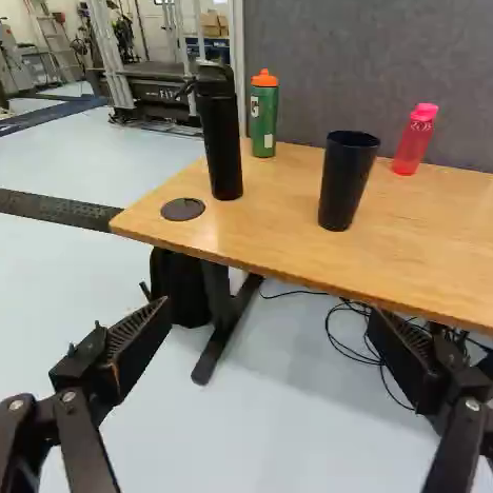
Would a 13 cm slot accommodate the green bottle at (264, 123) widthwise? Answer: yes
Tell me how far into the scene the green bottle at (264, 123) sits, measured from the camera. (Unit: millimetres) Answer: About 692 mm.
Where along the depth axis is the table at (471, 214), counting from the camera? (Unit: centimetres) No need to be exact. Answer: Close to 55 cm.
